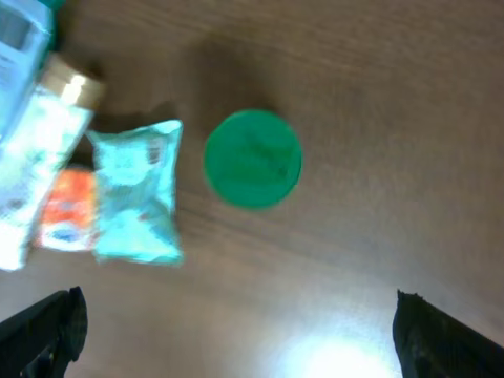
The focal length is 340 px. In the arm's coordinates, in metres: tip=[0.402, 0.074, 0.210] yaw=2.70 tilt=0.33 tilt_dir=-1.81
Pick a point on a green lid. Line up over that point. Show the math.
Green lid: pixel (253, 148)
Where the gripper would land: (248, 200)
Offset right in the picture ≈ 0.005 m
Offset up in the picture ≈ 0.046 m
Picture right, in the arm's axes = (cos(yaw), sin(yaw)) = (cos(2.70), sin(2.70)) = (-0.904, 0.427)
Picture up, in the arm's axes = (-sin(yaw), cos(yaw)) = (-0.427, -0.904)
Move = offset right × picture right + offset up × picture up = 0.005 × (-0.904, 0.427) + 0.046 × (-0.427, -0.904) = (-0.024, -0.039) m
Goal = tip + move = (0.402, 0.074) + (-0.024, -0.039) = (0.378, 0.035) m
Length of the move = √((-0.024)² + (-0.039)²) = 0.046 m
Already lined up (within 0.02 m)? 0.046 ≥ 0.02, so no
